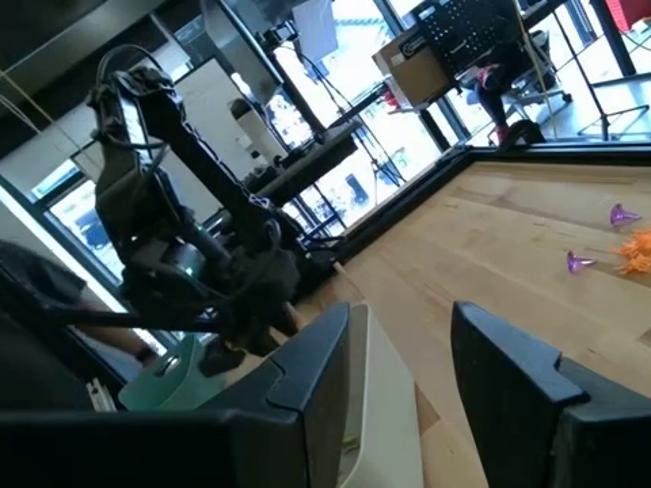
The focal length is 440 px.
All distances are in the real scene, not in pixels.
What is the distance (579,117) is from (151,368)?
3121mm

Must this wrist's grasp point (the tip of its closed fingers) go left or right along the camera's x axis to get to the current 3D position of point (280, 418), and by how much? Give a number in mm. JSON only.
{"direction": "left", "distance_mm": 26}

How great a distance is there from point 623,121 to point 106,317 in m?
2.824

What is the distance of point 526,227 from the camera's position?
47.7 cm

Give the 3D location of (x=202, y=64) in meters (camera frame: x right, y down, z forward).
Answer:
(-0.894, -1.320, 3.312)

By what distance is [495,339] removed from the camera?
80 mm

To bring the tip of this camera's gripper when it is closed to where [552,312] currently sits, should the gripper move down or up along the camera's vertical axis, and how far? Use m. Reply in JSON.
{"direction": "down", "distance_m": 0.037}

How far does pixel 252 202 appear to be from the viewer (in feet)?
2.345

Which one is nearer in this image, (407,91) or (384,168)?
(407,91)

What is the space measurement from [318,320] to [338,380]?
0.60 inches

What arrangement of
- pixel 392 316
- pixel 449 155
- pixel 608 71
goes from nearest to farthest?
pixel 392 316 < pixel 449 155 < pixel 608 71

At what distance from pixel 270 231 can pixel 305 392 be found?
0.665 meters

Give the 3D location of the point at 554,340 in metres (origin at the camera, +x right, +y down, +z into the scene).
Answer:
(0.173, 0.074, 0.318)

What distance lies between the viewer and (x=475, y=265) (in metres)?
0.481

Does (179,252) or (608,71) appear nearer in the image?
(179,252)

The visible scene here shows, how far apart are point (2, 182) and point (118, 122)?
3800mm

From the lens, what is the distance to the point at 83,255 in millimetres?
3680

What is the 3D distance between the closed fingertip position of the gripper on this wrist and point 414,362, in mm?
323

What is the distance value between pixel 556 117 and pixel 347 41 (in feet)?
5.593

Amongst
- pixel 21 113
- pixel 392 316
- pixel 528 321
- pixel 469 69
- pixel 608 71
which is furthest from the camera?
pixel 21 113

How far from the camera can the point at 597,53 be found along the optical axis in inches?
124.78

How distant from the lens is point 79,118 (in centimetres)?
358.4

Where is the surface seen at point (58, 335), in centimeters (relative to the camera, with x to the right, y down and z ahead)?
(-41.0, 14.2, 71.3)

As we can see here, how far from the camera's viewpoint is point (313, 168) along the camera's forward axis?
46.70 inches

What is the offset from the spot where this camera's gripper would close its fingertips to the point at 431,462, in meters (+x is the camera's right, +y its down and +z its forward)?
(0.054, 0.135, 0.194)

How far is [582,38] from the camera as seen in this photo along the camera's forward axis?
3.200m

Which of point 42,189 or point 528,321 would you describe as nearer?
point 528,321
